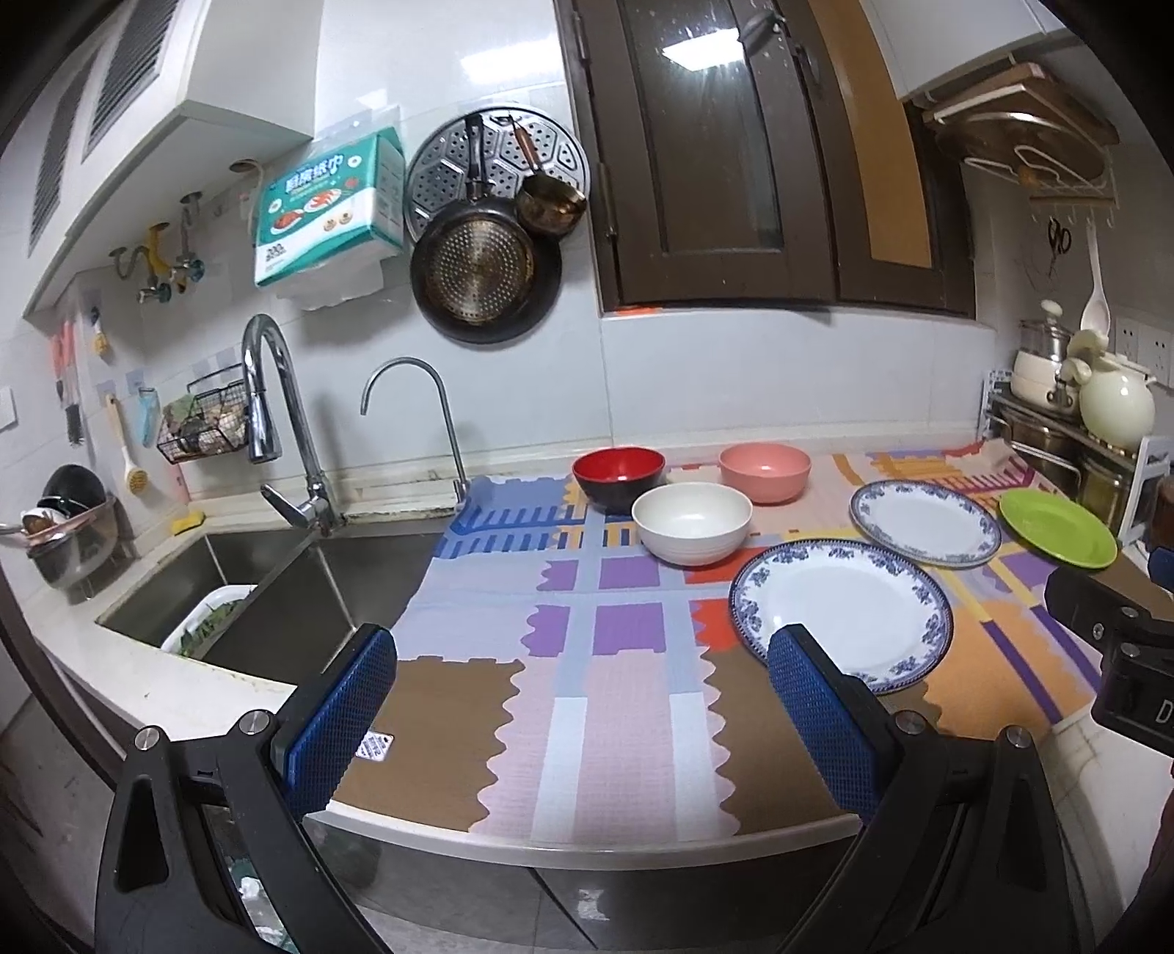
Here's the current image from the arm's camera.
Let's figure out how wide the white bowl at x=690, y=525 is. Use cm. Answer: 11.7 cm
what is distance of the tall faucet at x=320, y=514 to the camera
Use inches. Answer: 24.5 in
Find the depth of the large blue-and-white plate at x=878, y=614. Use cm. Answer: 32.0 cm
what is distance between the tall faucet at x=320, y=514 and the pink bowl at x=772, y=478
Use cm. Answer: 64.6 cm
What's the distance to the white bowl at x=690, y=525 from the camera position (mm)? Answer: 488 mm
